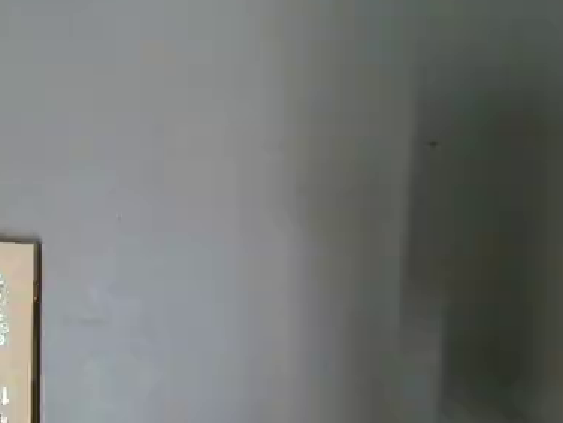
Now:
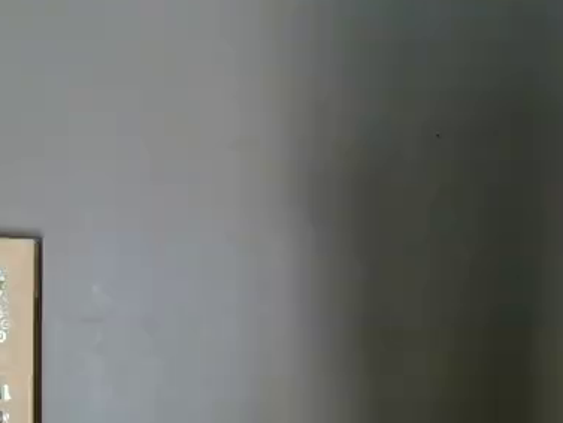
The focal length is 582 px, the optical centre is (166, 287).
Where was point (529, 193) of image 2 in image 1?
[523, 201]
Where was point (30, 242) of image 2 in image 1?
[30, 246]
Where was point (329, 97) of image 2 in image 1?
[326, 105]
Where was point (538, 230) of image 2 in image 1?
[532, 238]
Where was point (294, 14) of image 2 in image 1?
[292, 23]
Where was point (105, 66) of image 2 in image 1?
[105, 73]
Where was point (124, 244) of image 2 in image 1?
[123, 249]
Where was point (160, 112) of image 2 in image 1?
[159, 119]
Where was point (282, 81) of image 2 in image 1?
[280, 89]
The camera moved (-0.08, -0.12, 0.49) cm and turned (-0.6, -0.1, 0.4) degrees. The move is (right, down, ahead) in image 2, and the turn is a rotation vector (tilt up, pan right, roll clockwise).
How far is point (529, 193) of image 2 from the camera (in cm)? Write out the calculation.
Match in image 1: (523, 201)
Lens distortion: small
Corrected for the turn = (523, 201) rotated by (0.6, 0.1, -0.4) degrees = (524, 192)
Disparity in x = 524 − 529 = -5 px, too small to triangulate
Estimated depth ≈ 52.0 cm
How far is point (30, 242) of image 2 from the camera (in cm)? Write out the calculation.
Match in image 1: (30, 246)
Lens distortion: small
Corrected for the turn = (30, 246) rotated by (0.6, 0.1, -0.4) degrees = (31, 241)
Disparity in x = 31 − 30 = 1 px, too small to triangulate
Estimated depth ≈ 55.0 cm
